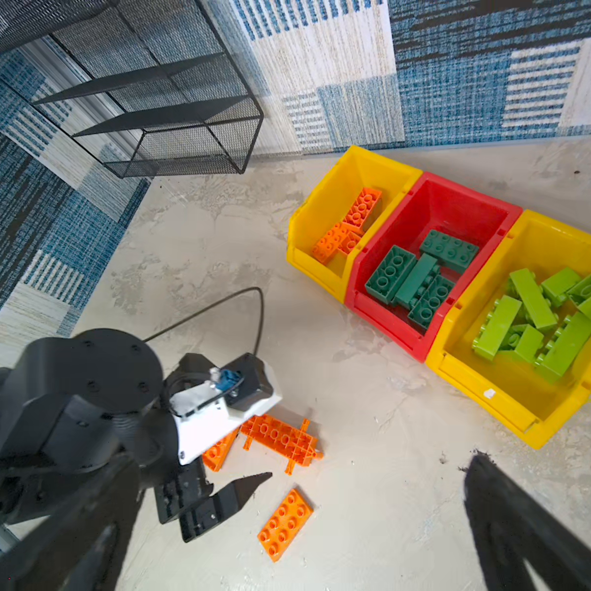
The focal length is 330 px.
<question>To reach the dark green bricks, what x, y, z offset in cm should be added to the fingertip position? Axes are the camera's: x forward, y left, z up.</question>
<answer>[30.9, -14.1, 6.8]</answer>
